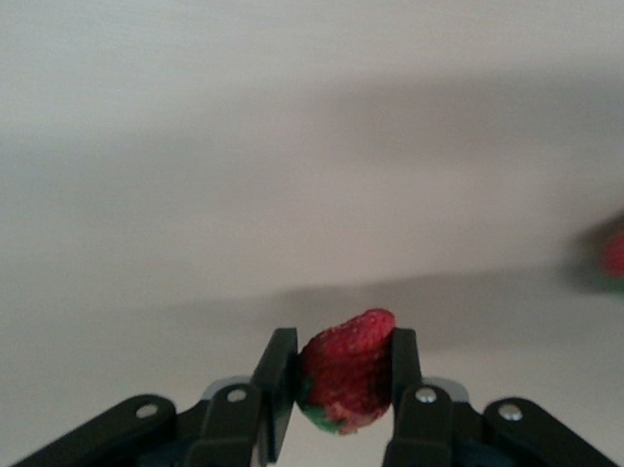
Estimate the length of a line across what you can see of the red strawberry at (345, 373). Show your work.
Actual size ≈ 3.2 cm
Edge pixels: (341, 433), (349, 320)
Size in the image = √((349 - 341)² + (433 - 320)²) = 113 px
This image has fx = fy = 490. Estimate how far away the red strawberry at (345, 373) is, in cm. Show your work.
Depth = focal length · actual size / size in the image = 490 · 3.2 / 113 = 13.9 cm
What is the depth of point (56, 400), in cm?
21.3
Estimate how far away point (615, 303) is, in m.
0.194
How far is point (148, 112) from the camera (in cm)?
17.9
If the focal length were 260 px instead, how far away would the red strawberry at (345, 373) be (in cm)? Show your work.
Depth = focal length · actual size / size in the image = 260 · 3.2 / 113 = 7.4 cm
